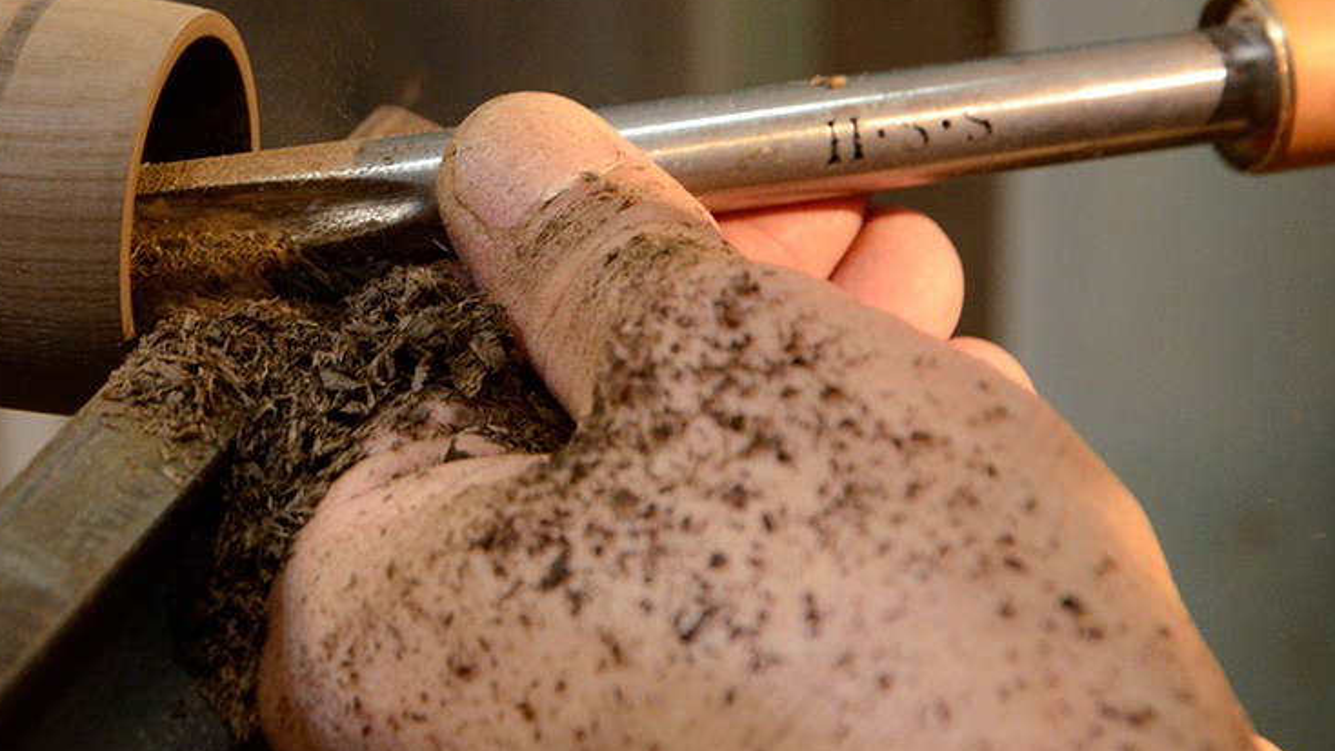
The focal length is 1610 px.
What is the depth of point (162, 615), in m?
0.17
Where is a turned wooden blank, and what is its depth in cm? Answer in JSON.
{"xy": [0, 179], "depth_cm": 19.8}
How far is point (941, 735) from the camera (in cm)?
13.6
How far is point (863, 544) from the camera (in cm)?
14.5
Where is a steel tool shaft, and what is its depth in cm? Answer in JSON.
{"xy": [773, 140], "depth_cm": 21.9}
